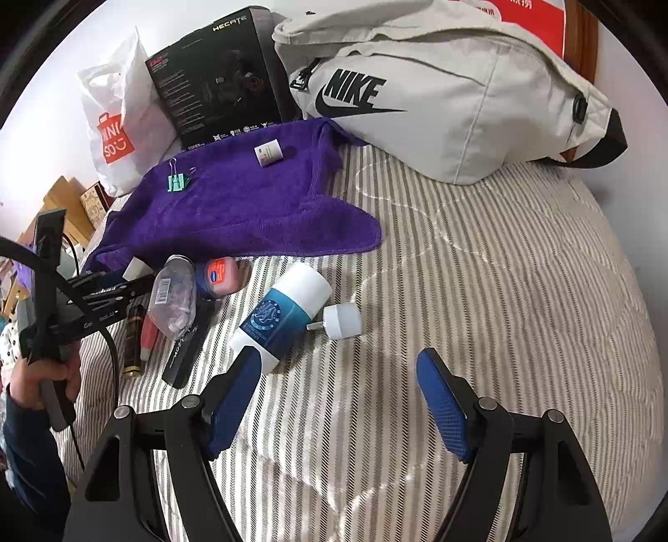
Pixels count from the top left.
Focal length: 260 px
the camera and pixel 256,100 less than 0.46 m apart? yes
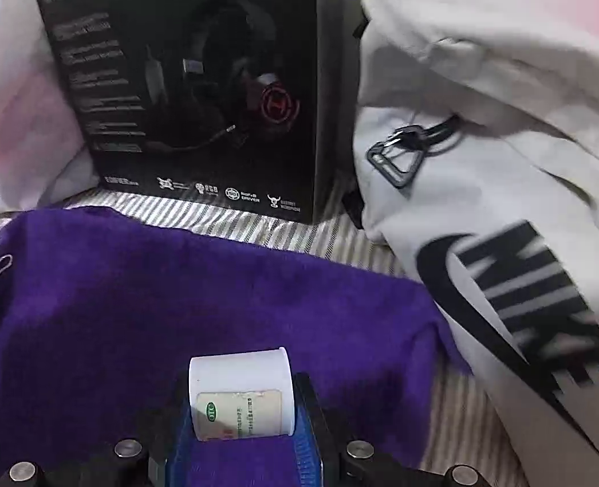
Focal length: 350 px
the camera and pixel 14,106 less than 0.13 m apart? no
